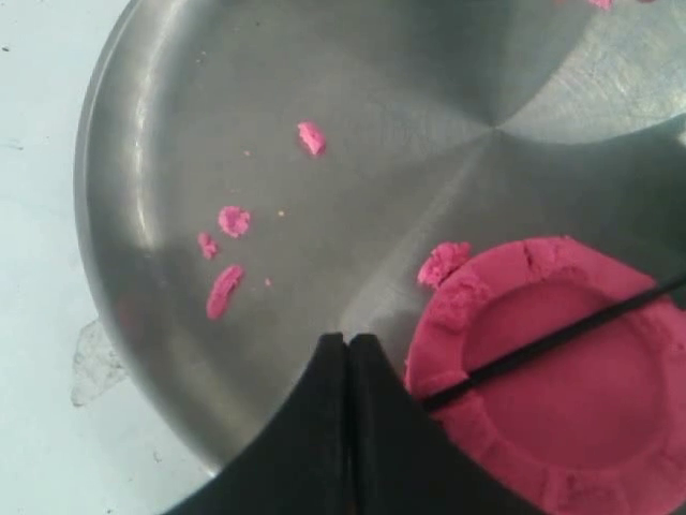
> Give a pixel on any pink dough, and its distance along the optical axis in mm.
[575, 393], 115 mm
> Please report the distance between the lens and the spot at pixel [343, 281]. [mm]
152 mm
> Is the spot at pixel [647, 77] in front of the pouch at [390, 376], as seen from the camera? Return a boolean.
I don't see the pouch anywhere in the frame.
